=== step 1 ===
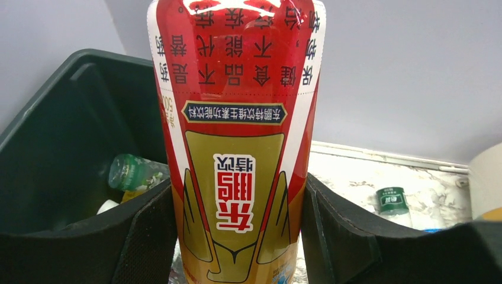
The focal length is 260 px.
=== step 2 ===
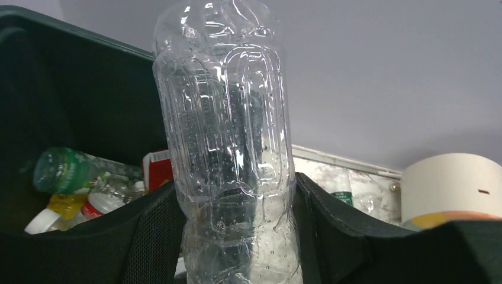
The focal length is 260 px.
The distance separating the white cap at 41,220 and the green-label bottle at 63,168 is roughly 7.4 cm.
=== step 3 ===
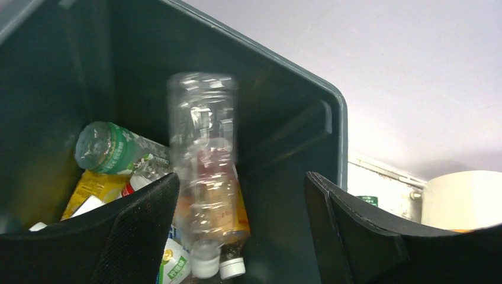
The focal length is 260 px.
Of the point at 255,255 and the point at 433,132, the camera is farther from the point at 433,132.
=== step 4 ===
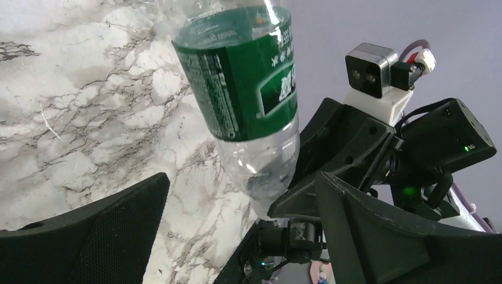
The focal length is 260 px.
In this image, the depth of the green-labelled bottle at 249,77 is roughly 12.2 cm.
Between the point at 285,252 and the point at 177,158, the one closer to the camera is the point at 177,158.
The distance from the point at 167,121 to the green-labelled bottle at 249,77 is 30.0 cm.
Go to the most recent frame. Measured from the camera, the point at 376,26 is 64.3 cm away.
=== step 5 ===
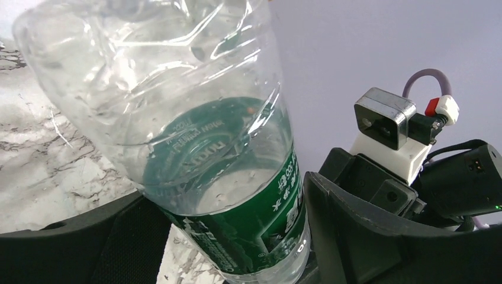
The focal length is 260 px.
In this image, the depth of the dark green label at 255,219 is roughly 9.2 cm.
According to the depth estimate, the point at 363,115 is 21.7 cm from the camera.
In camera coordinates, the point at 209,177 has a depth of 9.0 cm.
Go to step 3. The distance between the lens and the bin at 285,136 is 32.5 cm.
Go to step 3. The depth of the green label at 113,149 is 30.6 cm.
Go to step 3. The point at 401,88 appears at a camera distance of 48.1 cm.
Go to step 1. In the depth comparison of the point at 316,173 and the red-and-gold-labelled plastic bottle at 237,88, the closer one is the red-and-gold-labelled plastic bottle at 237,88.
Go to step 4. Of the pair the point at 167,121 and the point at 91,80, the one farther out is the point at 167,121.
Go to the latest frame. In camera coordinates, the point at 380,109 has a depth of 20.1 cm.
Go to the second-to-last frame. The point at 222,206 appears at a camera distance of 48.8 cm.
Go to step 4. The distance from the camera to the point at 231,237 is 49.9 cm.
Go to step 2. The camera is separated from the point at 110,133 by 38.4 cm.
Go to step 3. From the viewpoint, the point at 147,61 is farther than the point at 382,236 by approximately 20.9 cm.
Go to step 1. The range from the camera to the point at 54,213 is 34.3 cm.
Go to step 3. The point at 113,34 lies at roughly 24.5 cm from the camera.
